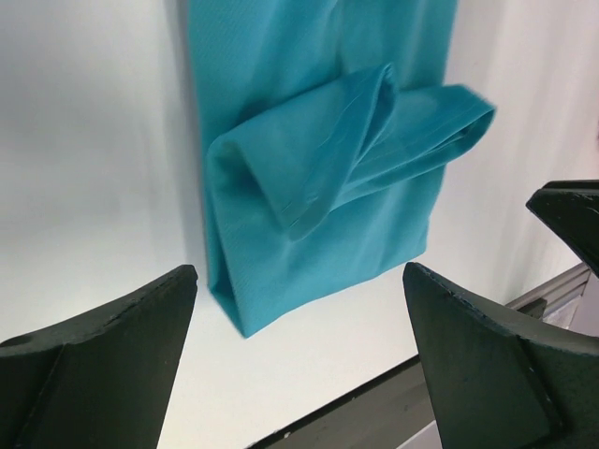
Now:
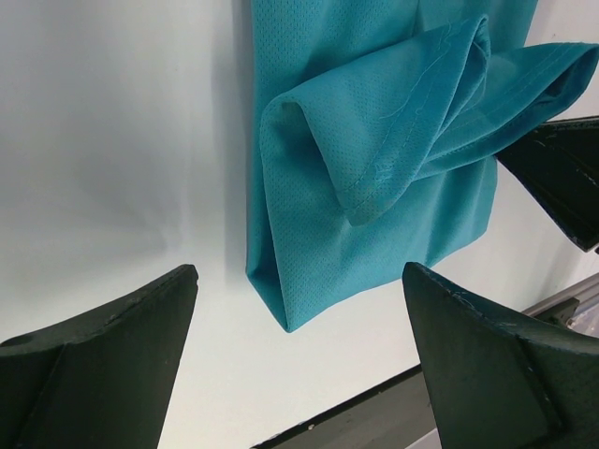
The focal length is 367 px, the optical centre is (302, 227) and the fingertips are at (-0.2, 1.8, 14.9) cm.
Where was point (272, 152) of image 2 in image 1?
[219, 182]
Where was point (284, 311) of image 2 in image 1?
[239, 319]
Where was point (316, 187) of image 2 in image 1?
[260, 209]
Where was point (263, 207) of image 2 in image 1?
[215, 228]
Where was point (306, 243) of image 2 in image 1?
[254, 258]
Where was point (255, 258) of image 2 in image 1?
[215, 274]
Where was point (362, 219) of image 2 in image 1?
[297, 235]
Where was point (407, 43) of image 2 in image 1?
[330, 85]
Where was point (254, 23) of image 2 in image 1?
[193, 75]
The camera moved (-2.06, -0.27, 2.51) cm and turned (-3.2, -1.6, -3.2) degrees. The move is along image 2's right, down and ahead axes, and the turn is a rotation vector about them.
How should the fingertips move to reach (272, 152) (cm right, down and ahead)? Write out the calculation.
Same point in image 1: (219, 182)
Lens distortion: small
Corrected for the turn = (219, 182) rotated by (3.2, 1.6, 3.2) degrees = (232, 157)
Shift in x = 232 − 272 = -40 px
Pixels from centre = 232 − 302 = -70 px
Depth = (focal length × move right − pixels from centre × move ahead) / shift = (367 × (-2.06) − (-70) × 2.51) / (-40) = (-756.02 − (-175.7)) / (-40) = -580.32 / (-40) = 14.5 cm
Right of the camera = (x − centre x) × depth / focal length = (272 − 302) × 14.5 / 367 = -1.2 cm
Down from the camera = (y − centre y) × depth / focal length = (152 − 227) × 14.5 / 367 = -3.0 cm
From the fingertips = (right, down, depth) − fingertips = (-1.2, -3.0, 14.5) − (-0.2, 1.8, 14.9) = (-1.0, -4.8, -0.4) cm
Between the fingers? no
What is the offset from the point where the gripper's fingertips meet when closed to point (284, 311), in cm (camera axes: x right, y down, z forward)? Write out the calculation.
Same point in image 1: (239, 319)
Lens distortion: small
Corrected for the turn = (239, 319) rotated by (3.2, 1.6, 3.2) degrees = (246, 294)
Shift in x = 246 − 284 = -38 px
Pixels from centre = 246 − 302 = -56 px
Depth = (focal length × move right − pixels from centre × move ahead) / shift = (367 × (-2.06) − (-56) × 2.51) / (-38) = (-756.02 − (-140.56)) / (-38) = -615.46 / (-38) = 16.2 cm
Right of the camera = (x − centre x) × depth / focal length = (284 − 302) × 16.2 / 367 = -0.8 cm
Down from the camera = (y − centre y) × depth / focal length = (311 − 227) × 16.2 / 367 = 3.7 cm
From the fingertips = (right, down, depth) − fingertips = (-0.8, 3.7, 16.2) − (-0.2, 1.8, 14.9) = (-0.6, 1.9, 1.3) cm
Between the fingers? no
